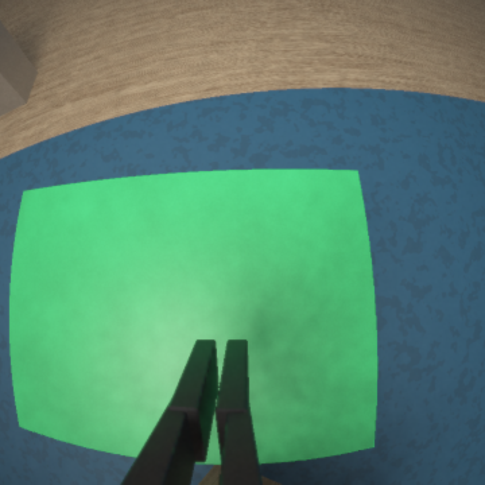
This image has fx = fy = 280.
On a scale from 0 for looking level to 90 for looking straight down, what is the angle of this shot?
around 77°
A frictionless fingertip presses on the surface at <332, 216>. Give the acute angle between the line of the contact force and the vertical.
around 0°
